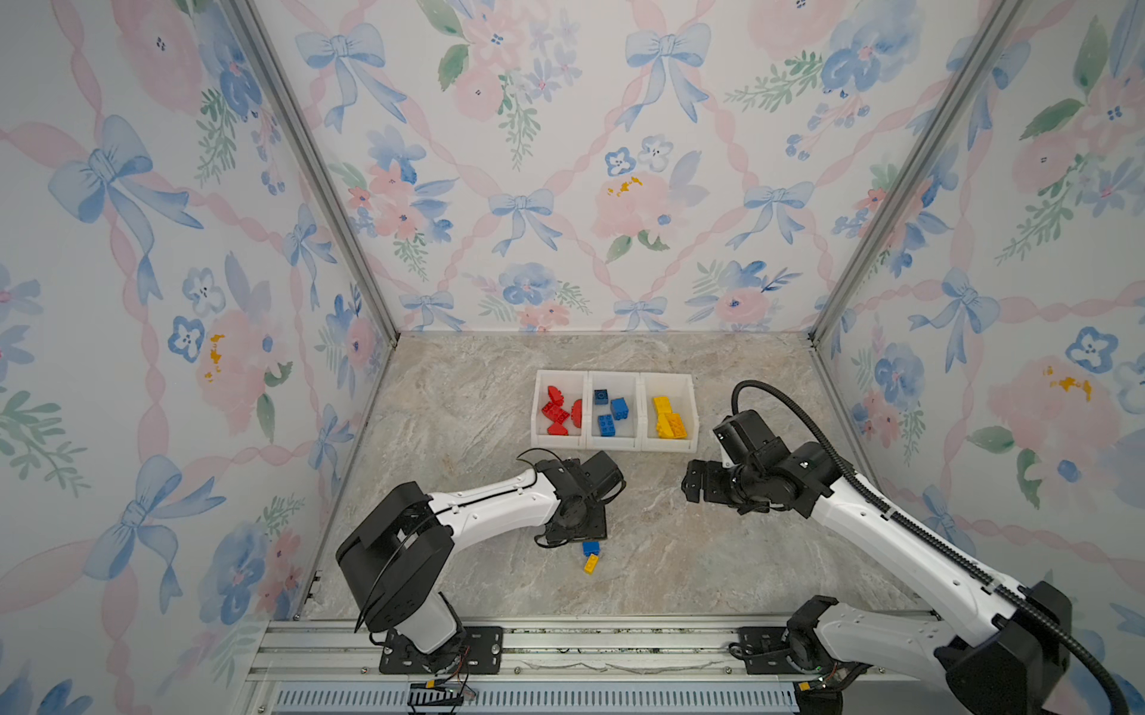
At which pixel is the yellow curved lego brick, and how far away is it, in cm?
(679, 432), 101.1 cm
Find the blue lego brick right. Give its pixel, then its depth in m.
(619, 406), 1.052 m
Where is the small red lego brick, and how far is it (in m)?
(558, 429), 1.032 m
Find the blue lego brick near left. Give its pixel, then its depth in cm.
(607, 429), 101.8 cm
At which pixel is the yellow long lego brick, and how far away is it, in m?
(664, 432), 1.004 m
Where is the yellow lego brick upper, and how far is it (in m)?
(664, 406), 1.060 m
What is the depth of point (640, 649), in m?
0.769
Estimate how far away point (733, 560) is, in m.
0.855
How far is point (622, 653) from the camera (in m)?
0.768
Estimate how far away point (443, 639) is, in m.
0.627
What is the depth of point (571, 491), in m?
0.615
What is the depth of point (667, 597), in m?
0.816
